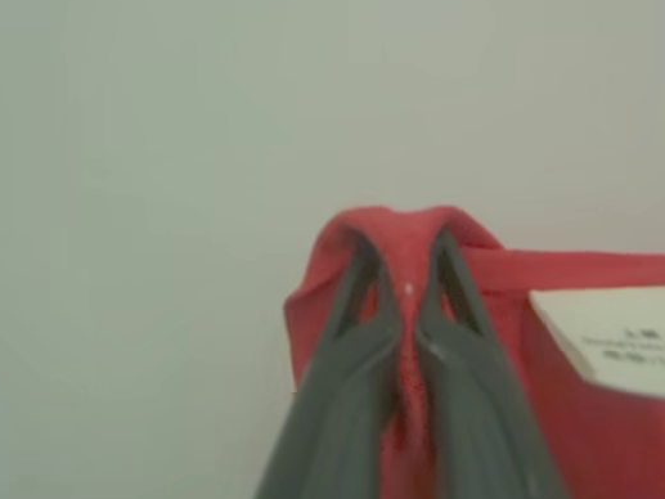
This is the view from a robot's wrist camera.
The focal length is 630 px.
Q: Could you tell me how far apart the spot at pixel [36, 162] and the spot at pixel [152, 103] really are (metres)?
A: 0.050 m
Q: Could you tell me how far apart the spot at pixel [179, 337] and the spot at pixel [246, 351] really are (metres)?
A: 0.026 m
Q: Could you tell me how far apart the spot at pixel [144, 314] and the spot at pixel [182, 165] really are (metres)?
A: 0.061 m
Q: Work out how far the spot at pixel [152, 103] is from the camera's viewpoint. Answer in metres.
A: 0.261 m
